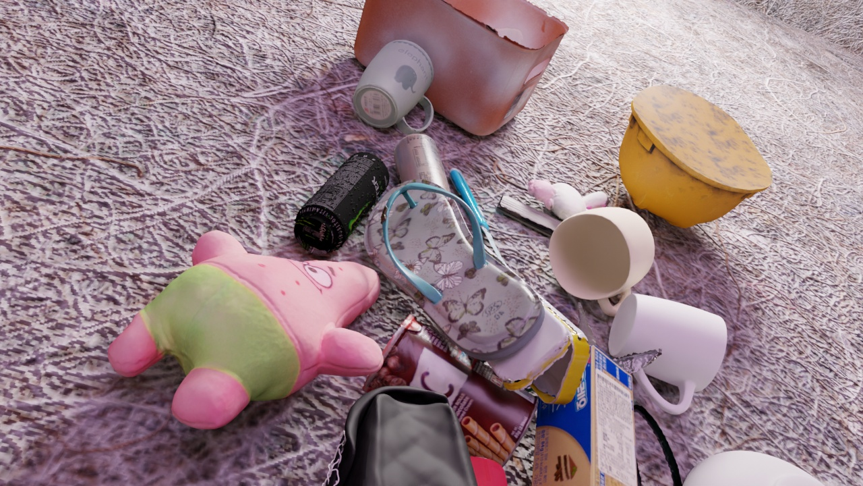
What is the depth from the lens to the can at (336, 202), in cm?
62.7
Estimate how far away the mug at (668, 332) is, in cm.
61.5
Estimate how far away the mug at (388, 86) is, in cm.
81.2
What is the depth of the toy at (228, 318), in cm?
47.3
